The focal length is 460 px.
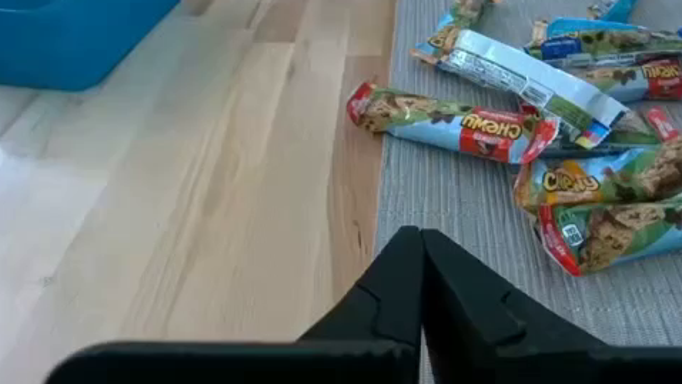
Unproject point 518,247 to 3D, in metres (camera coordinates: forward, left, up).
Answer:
(0.232, -0.092, -0.029)

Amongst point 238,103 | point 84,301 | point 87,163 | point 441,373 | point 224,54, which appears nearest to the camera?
point 441,373

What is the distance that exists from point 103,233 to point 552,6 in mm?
410

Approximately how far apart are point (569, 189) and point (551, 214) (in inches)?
0.84

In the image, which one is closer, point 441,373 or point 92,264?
point 441,373

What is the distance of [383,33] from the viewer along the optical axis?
393 mm

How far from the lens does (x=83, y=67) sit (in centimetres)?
34.8

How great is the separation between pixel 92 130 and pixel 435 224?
237mm

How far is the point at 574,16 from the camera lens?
397mm

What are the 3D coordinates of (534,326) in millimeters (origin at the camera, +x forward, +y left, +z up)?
(61, -26, -18)

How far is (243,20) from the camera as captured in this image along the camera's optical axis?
16.56 inches

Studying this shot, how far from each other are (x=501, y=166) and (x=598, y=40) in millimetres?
156

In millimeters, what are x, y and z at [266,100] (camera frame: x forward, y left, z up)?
(334, 53, 66)

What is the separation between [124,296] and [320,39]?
254mm

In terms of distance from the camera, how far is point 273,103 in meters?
0.331

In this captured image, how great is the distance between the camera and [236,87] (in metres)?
0.348

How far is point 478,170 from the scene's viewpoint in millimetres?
270

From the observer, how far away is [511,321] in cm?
6.2

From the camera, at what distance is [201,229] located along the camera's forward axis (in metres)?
0.257

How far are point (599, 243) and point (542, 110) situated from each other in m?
0.094

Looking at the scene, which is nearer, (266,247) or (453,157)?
(266,247)

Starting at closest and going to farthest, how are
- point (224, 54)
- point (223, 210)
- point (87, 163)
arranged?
point (223, 210)
point (87, 163)
point (224, 54)
